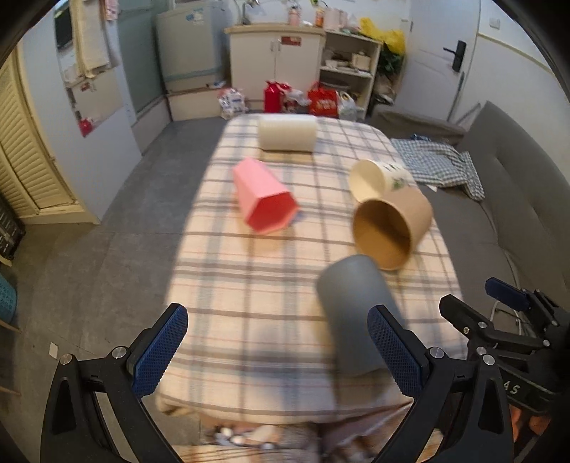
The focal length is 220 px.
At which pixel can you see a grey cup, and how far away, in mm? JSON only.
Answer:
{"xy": [356, 313], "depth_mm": 164}

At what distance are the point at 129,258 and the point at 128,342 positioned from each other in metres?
0.37

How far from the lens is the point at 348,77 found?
4.772ft

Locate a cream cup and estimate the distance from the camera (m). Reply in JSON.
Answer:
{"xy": [287, 135], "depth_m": 0.344}

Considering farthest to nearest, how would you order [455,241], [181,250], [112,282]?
[112,282] > [455,241] > [181,250]

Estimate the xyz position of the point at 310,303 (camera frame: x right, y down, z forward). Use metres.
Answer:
(0.036, 0.064, 0.229)

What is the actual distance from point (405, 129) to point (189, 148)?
1.30m

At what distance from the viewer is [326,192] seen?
12.84 inches

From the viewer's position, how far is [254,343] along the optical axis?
0.665 feet

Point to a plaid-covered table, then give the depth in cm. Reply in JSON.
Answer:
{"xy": [249, 285], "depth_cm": 23.9}

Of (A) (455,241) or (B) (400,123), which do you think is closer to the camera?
(A) (455,241)

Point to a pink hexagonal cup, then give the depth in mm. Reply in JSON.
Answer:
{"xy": [263, 199], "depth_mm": 233}

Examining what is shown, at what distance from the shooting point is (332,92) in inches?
54.58

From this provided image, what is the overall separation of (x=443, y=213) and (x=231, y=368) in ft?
2.57

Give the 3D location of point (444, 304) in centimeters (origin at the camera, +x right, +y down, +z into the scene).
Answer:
(12.5, 4.5, 12.3)

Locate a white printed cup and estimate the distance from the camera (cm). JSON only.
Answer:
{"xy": [378, 176], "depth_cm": 27.2}

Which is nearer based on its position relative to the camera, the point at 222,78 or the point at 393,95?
the point at 222,78

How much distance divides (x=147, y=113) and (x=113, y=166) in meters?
0.58

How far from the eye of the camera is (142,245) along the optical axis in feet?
2.80

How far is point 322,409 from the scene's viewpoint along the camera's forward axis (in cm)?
16.2

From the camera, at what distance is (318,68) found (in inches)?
51.15

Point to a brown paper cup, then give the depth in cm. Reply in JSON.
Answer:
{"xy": [390, 229], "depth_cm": 28.7}

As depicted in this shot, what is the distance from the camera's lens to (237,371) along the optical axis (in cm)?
18.5
